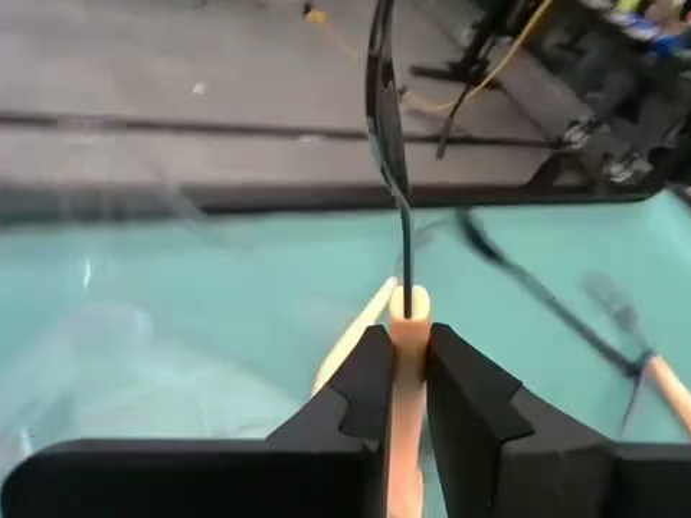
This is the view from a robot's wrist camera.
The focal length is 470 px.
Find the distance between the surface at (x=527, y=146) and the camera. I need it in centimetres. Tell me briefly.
The surface at (x=527, y=146) appears at a camera distance of 265.8 cm.
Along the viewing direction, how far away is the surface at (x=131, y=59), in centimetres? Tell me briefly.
The depth of the surface at (x=131, y=59) is 190.7 cm.
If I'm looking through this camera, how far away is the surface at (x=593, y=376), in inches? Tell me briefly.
Looking through the camera, the surface at (x=593, y=376) is about 14.1 in away.
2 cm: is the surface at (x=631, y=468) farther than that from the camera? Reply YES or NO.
YES
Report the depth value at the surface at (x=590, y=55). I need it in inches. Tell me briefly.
The distance between the lens and the surface at (x=590, y=55) is 132.1 in.
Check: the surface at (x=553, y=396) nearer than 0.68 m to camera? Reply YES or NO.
YES
